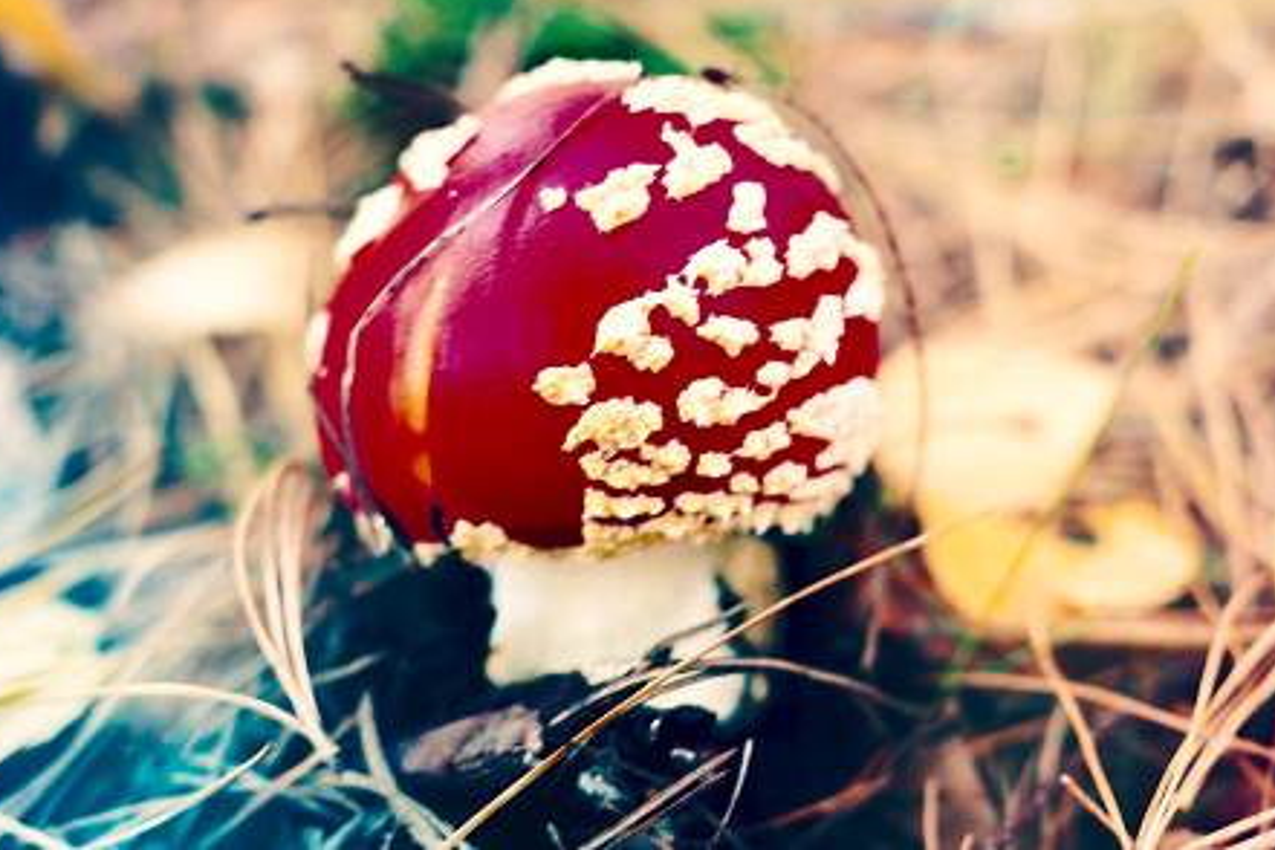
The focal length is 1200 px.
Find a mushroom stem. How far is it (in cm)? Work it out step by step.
Location: (608, 614)
Endpoints: (498, 614), (718, 614)
Size in pixels = 718 − 498 = 220 px
True size ≈ 2.3 cm
Depth = focal length × true size ÷ size in pixels = 1200 × 2.3 ÷ 220 = 12.5 cm
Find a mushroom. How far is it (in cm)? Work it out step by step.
Location: (599, 351)
Endpoints: (495, 675), (732, 91)
Size in pixels = √((732 − 495)² + (675 − 91)²) = 630 px
True size ≈ 5.7 cm
Depth = focal length × true size ÷ size in pixels = 1200 × 5.7 ÷ 630 = 10.9 cm
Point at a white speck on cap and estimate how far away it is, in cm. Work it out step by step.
Location: (568, 76)
Endpoints: (498, 91), (640, 65)
Size in pixels = √((640 − 498)² + (91 − 65)²) = 144 px
True size ≈ 1.5 cm
Depth = focal length × true size ÷ size in pixels = 1200 × 1.5 ÷ 144 = 12.5 cm
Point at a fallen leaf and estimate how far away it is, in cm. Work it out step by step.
Location: (1016, 484)
Endpoints: (903, 348), (1126, 611)
Size in pixels = √((1126 − 903)² + (611 − 348)²) = 345 px
True size ≈ 4.3 cm
Depth = focal length × true size ÷ size in pixels = 1200 × 4.3 ÷ 345 = 15.0 cm
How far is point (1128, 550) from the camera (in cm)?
14.4
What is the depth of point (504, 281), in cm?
10.6
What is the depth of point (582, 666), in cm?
12.1
